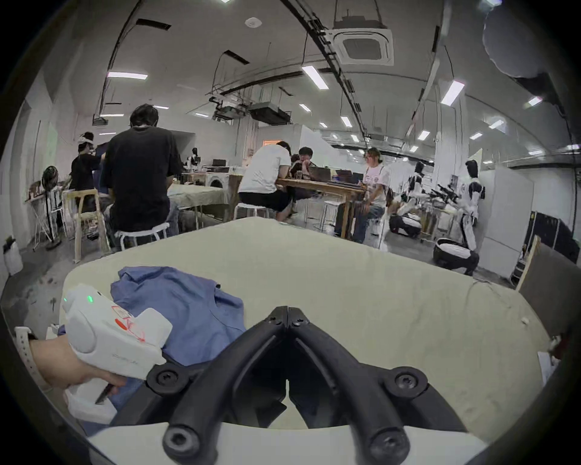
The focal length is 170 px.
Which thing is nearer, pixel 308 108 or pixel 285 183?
pixel 285 183

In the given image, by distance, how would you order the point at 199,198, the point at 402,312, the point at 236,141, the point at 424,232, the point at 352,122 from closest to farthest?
1. the point at 402,312
2. the point at 199,198
3. the point at 424,232
4. the point at 352,122
5. the point at 236,141

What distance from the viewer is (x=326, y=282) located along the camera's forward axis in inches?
20.54

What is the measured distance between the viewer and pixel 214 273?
1.622 ft

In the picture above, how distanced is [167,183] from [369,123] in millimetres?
8760

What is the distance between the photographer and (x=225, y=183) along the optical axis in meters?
2.311

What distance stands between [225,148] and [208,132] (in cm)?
107.4

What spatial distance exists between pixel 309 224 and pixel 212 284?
8.719 ft

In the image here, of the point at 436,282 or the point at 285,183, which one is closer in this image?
the point at 436,282

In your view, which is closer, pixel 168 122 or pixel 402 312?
pixel 402 312

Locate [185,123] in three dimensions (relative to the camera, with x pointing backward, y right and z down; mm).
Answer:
(-4966, -4043, -4233)

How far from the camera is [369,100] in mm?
5301

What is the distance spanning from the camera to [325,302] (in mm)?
432

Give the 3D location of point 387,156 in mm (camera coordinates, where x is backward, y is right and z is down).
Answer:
(-6850, 4625, -3615)

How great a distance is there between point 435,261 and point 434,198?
1.536 meters

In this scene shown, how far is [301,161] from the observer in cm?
247.7

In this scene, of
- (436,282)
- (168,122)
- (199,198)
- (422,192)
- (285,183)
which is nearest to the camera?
(436,282)

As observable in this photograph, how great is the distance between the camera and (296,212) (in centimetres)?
266.7

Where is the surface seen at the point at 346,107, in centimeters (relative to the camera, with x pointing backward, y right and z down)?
(-559.9, 226.8, -514.0)

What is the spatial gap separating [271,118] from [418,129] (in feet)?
19.818

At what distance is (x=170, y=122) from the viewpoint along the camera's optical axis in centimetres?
450.3

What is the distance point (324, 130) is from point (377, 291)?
8630 mm

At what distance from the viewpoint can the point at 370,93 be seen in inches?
190.08
